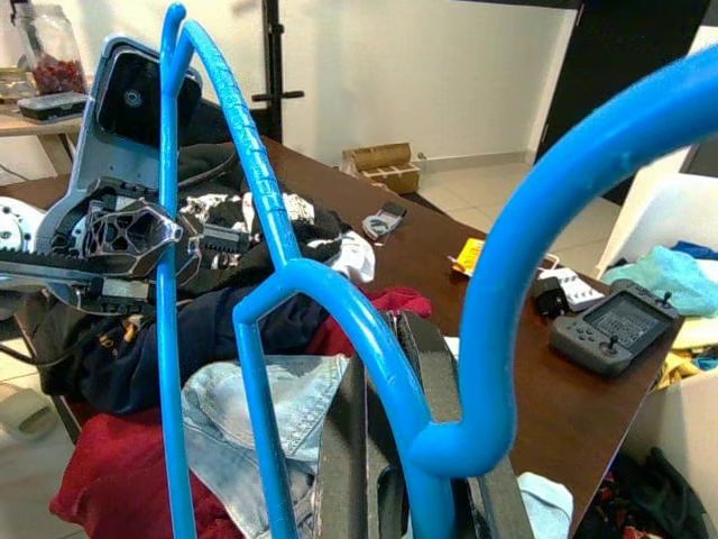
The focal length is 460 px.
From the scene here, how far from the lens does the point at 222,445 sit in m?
0.338

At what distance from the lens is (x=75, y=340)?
39.6cm

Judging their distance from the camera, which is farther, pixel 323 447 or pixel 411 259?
pixel 411 259

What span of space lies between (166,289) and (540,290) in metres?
0.515

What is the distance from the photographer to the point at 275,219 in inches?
4.12

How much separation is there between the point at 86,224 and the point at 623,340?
1.766 feet

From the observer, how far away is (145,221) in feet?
0.591

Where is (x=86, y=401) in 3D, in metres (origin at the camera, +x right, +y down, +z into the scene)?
(-0.245, 0.125, 0.400)

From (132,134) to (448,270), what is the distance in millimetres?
486

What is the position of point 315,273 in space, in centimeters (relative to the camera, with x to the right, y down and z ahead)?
(-0.9, 0.2, 8.5)

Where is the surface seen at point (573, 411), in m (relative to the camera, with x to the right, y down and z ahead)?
(0.216, 0.154, 0.461)

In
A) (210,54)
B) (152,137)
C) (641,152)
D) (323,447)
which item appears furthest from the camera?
(152,137)

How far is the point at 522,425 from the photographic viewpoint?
1.440ft

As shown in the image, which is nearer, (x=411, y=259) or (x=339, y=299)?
(x=339, y=299)

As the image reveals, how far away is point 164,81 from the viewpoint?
0.656 ft

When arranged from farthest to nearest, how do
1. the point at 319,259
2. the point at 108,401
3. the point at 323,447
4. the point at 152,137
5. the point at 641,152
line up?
the point at 319,259 > the point at 108,401 > the point at 152,137 > the point at 323,447 > the point at 641,152

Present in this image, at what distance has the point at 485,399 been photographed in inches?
2.22

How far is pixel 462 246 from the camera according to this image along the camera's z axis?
71.8cm

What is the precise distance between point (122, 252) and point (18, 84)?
1.161m

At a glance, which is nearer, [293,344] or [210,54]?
[210,54]

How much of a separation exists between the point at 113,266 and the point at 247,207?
41.3cm

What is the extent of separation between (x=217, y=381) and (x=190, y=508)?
0.719 feet

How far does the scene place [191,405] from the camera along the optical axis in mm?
355
